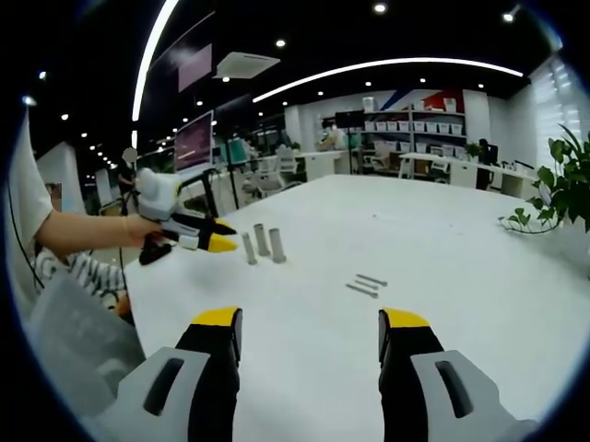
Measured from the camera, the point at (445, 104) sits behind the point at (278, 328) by 2.88 metres.
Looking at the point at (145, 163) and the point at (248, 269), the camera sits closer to the point at (248, 269).
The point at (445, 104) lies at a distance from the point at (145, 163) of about 7.97 metres.
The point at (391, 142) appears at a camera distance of 4.50 metres.
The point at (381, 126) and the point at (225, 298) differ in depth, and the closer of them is the point at (225, 298).
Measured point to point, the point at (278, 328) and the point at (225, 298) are 0.11 metres apart.
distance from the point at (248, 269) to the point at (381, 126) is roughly 5.42 metres
